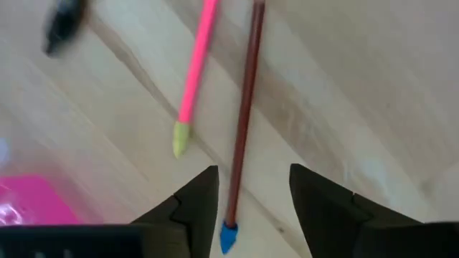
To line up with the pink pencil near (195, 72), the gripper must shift left.
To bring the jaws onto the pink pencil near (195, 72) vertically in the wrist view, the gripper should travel 4.0 centimeters up.
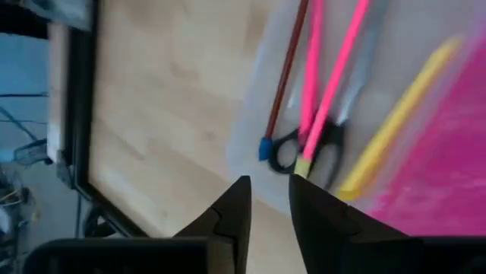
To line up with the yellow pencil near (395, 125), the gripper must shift right.
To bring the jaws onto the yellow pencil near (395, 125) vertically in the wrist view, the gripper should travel 0.2 centimeters up.
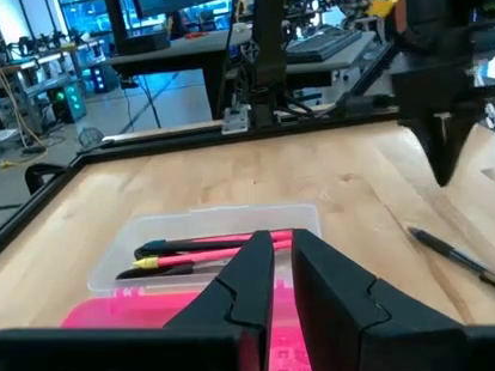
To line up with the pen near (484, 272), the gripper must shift right.
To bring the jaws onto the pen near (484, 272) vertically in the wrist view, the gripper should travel 13.5 centimeters down.
